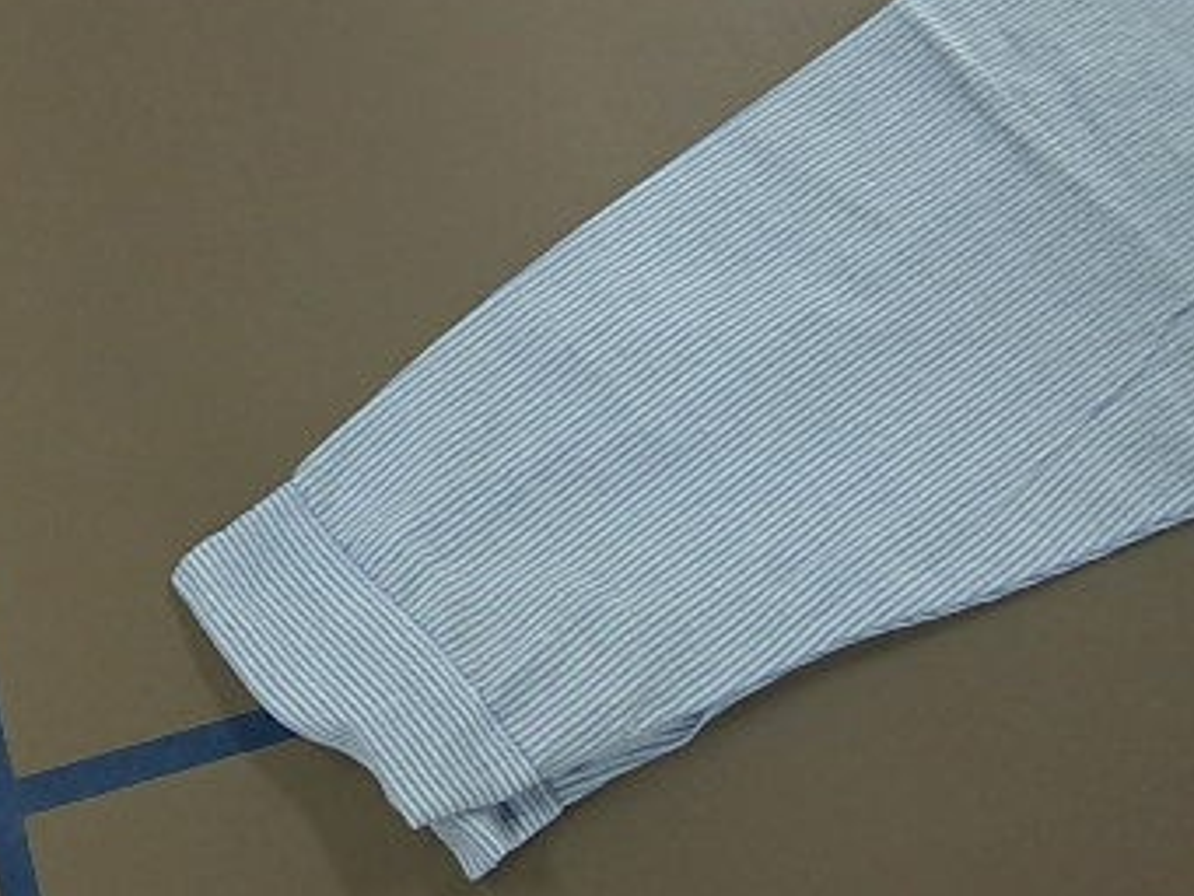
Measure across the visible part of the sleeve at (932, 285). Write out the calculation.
Real size ≈ 16.4 cm
Edges: (798, 76), (1103, 550)
Apparent size = √((1103 - 798)² + (550 - 76)²) = 564 px
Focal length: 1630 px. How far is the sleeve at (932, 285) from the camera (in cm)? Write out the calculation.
Distance = focal length · real size / apparent size = 1630 · 16.4 / 564 = 47.4 cm
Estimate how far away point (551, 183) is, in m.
0.481
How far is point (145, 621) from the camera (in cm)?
43.7
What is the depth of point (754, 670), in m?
0.433
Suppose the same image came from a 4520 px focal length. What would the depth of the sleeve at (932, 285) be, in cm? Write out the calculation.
Distance = focal length · real size / apparent size = 4520 · 16.4 / 564 = 131.4 cm
